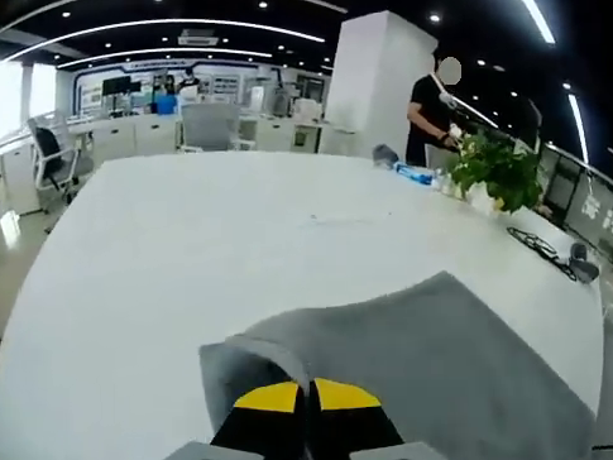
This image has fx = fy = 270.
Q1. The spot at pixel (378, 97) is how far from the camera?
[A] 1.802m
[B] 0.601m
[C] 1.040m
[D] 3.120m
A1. D

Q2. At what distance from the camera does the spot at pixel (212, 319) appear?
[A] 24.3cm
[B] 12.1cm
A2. A

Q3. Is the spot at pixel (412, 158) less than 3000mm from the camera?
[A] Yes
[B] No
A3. A

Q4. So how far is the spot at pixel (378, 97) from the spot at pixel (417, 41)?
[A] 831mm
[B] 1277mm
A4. B

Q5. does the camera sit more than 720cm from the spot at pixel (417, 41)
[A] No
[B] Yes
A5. A

